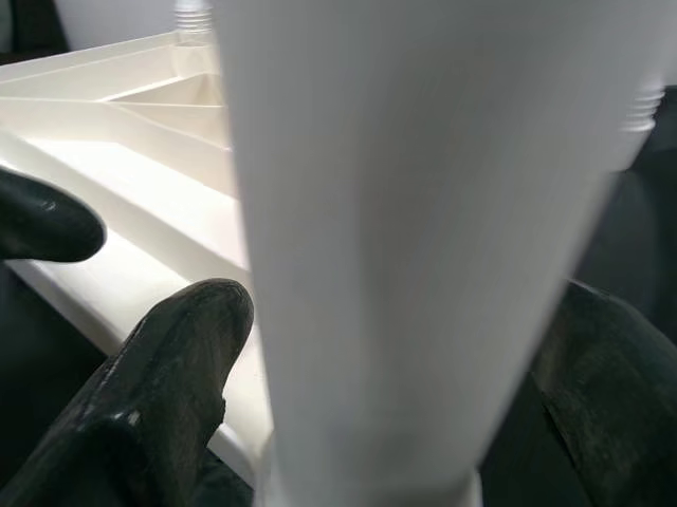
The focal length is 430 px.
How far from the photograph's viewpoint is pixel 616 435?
0.07 metres

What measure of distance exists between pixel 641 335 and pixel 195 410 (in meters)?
0.08

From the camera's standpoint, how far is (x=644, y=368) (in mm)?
62

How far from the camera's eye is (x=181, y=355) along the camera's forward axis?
2.57 inches

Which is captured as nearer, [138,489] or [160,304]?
[138,489]

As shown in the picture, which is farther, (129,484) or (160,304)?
(160,304)

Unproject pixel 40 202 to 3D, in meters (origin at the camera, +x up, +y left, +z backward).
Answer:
(0.012, 0.079, -0.114)

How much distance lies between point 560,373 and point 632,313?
0.056 feet

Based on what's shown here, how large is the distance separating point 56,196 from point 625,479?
14.1 centimetres

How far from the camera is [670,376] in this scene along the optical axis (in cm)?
5.9

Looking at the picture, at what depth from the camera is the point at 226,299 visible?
8.7cm

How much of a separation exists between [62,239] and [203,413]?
0.235 ft

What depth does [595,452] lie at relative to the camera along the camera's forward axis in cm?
7.3

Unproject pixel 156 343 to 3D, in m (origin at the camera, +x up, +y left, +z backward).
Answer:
(-0.014, 0.027, -0.063)

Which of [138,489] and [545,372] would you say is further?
[545,372]

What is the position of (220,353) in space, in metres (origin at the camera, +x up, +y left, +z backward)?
(-0.020, 0.023, -0.082)

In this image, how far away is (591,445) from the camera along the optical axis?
73mm

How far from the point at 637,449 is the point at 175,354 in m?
0.07

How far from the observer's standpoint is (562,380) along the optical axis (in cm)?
7.6

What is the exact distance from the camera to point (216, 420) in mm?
82
